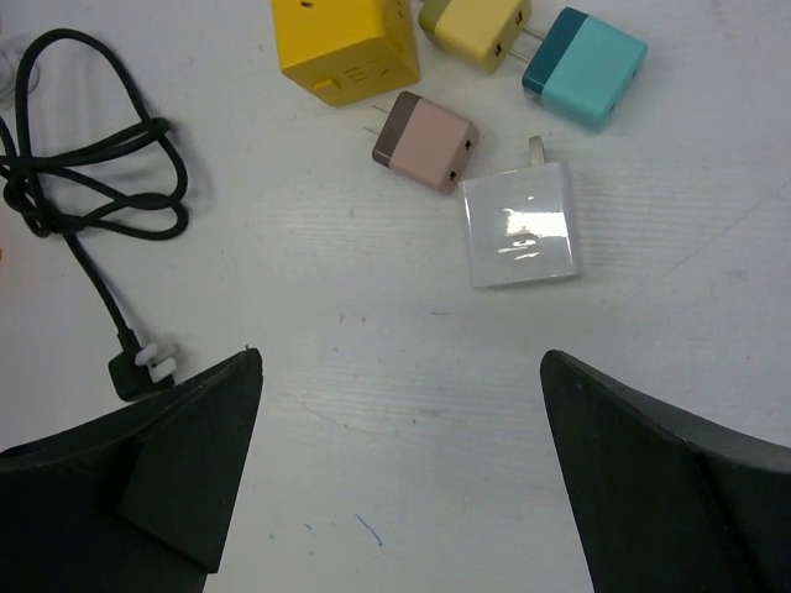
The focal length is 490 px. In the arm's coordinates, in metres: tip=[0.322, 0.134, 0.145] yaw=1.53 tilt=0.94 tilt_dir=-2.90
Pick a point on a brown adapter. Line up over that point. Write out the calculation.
Brown adapter: at (427, 142)
Spot straight below the gripper: (488, 339)
Error right in the picture ≈ -0.025 m
Error up in the picture ≈ 0.104 m
Picture right, in the arm's axes = (cos(yaw), sin(yaw)) = (cos(1.53), sin(1.53)) = (0.041, 0.999)
Picture up, in the arm's axes = (-sin(yaw), cos(yaw)) = (-0.999, 0.041)
Move = error right · picture right + error up · picture up = -0.025 · (0.041, 0.999) + 0.104 · (-0.999, 0.041) = (-0.105, -0.021) m
Goal = tip + move = (0.322, 0.134) + (-0.105, -0.021) = (0.217, 0.113) m
Length of the move = √((-0.105)² + (-0.021)²) = 0.107 m
Lined up before moving (within 0.02 m)? 0.107 ≥ 0.02, so no
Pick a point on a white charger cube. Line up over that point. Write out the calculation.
White charger cube: at (517, 210)
Spot straight below the gripper: (488, 339)
Error right in the picture ≈ 0.020 m
Error up in the picture ≈ 0.065 m
Picture right, in the arm's axes = (cos(yaw), sin(yaw)) = (cos(1.53), sin(1.53)) = (0.041, 0.999)
Picture up, in the arm's axes = (-sin(yaw), cos(yaw)) = (-0.999, 0.041)
Move = error right · picture right + error up · picture up = 0.020 · (0.041, 0.999) + 0.065 · (-0.999, 0.041) = (-0.064, 0.023) m
Goal = tip + move = (0.322, 0.134) + (-0.064, 0.023) = (0.258, 0.157) m
Length of the move = √((-0.064)² + 0.023²) = 0.068 m
Lined up before moving (within 0.02 m)? 0.068 ≥ 0.02, so no
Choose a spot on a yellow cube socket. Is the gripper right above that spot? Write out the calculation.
Yellow cube socket: at (347, 50)
Spot straight below the gripper: (488, 339)
Error right in the picture ≈ -0.055 m
Error up in the picture ≈ 0.144 m
Picture right, in the arm's axes = (cos(yaw), sin(yaw)) = (cos(1.53), sin(1.53)) = (0.041, 0.999)
Picture up, in the arm's axes = (-sin(yaw), cos(yaw)) = (-0.999, 0.041)
Move = error right · picture right + error up · picture up = -0.055 · (0.041, 0.999) + 0.144 · (-0.999, 0.041) = (-0.146, -0.049) m
Goal = tip + move = (0.322, 0.134) + (-0.146, -0.049) = (0.176, 0.085) m
Length of the move = √((-0.146)² + (-0.049)²) = 0.154 m
Lined up (within 0.02 m)? 0.154 ≥ 0.02, so no
